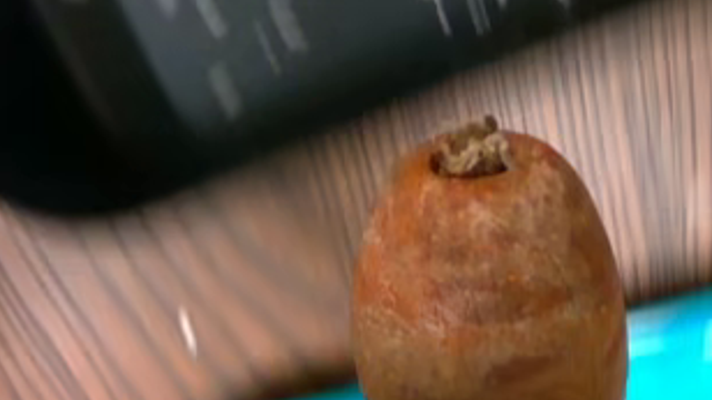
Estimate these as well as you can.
Looking at this photo, is the surface at (516,241) farther from the camera than the surface at (225,216)? Reply YES or NO.
NO
The surface at (225,216) to the surface at (468,98), how far, in inches?
2.6in
the camera and the surface at (662,12) more than 12in apart? Reply YES or NO.
NO
Range to the surface at (176,262), in inches?
7.9in
How far into the scene is the surface at (468,98), counting from the camera, in inches?
7.2in
How far does the surface at (250,366) lie from the point of view of this shot, in inches?
8.2in
Could you estimate how far the surface at (310,121) is from the camera, in inches?
7.3in
